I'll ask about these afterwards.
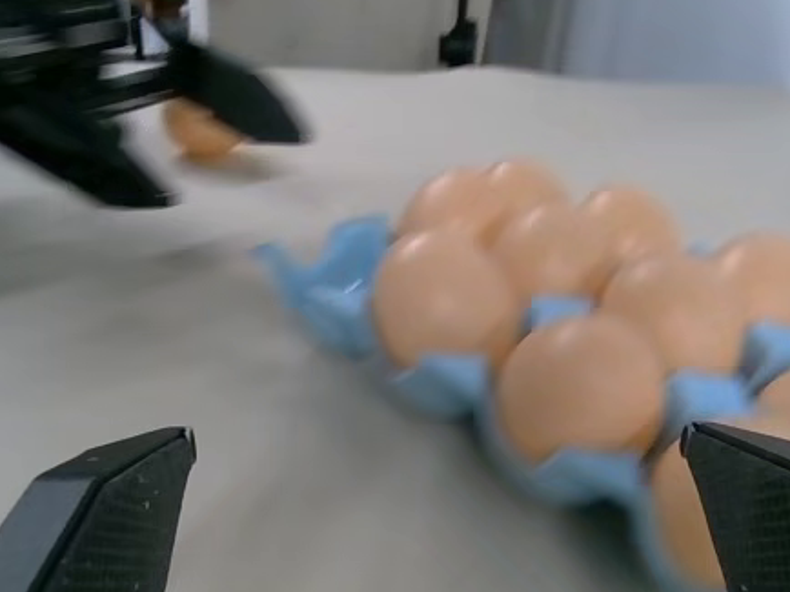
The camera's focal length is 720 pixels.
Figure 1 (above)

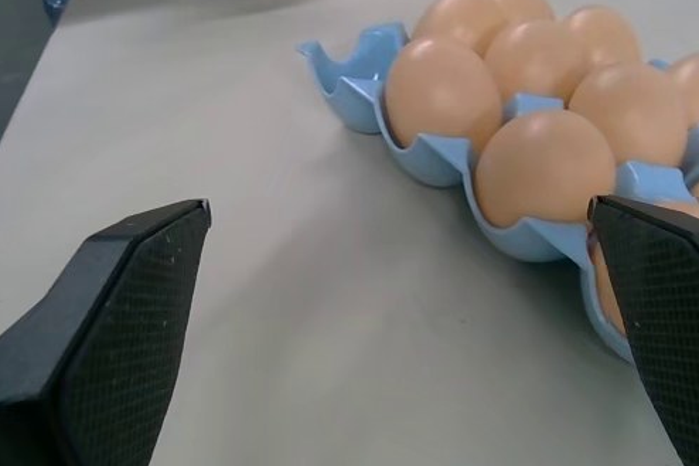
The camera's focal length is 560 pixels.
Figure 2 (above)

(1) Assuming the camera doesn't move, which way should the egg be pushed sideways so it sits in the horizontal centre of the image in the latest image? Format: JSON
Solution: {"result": "left"}
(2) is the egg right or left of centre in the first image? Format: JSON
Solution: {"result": "right"}
